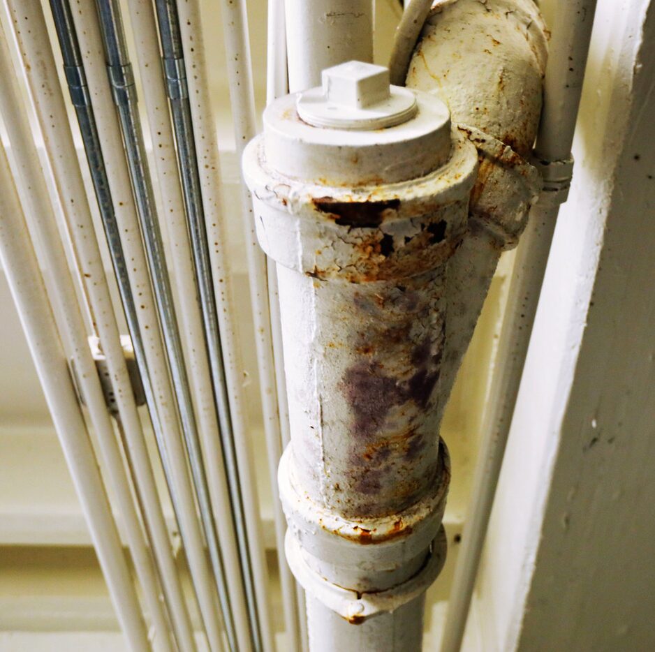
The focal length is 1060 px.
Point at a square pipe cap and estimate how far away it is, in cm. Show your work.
Position in the image: (357, 98)
Edge pixels: (298, 100), (415, 100)
Apparent size = 415 - 298 = 117 px
True size: about 7.9 cm
Distance = focal length * true size / apparent size = 1060 * 7.9 / 117 = 71.6 cm
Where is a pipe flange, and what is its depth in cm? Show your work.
Position in the image: (361, 218)
Edge pixels: (256, 223), (466, 214)
Apparent size = sqrt((466 - 256)^2 + (223 - 214)^2) = 210 px
True size: about 13.8 cm
Distance = focal length * true size / apparent size = 1060 * 13.8 / 210 = 69.7 cm
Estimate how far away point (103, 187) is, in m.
0.971
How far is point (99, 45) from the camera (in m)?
0.888
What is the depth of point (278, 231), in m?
0.713
